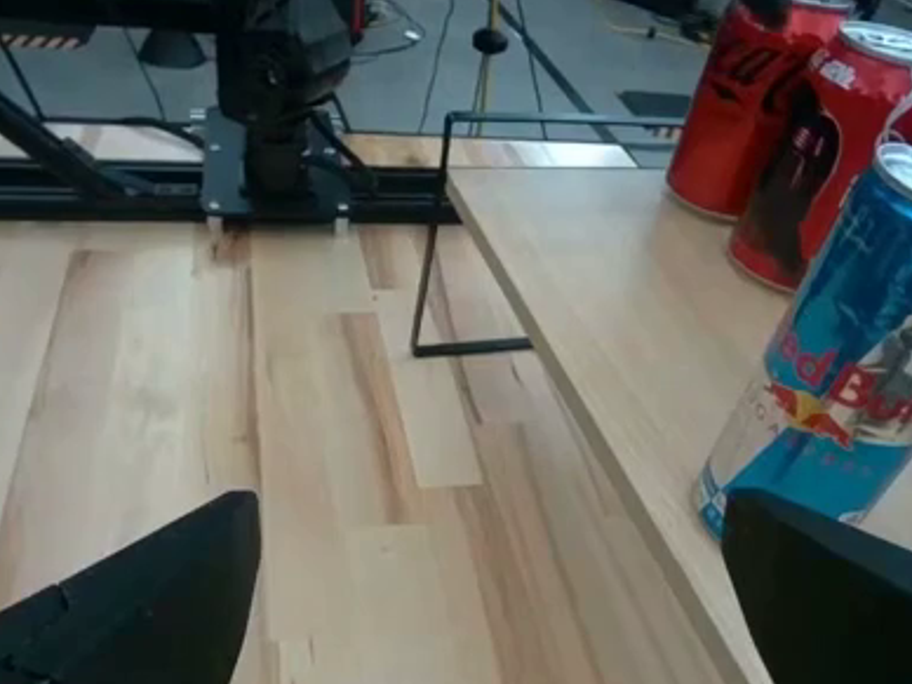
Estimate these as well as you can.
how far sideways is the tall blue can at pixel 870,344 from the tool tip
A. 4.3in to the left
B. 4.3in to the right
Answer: B
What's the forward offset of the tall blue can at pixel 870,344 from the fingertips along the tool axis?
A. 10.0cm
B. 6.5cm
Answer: A
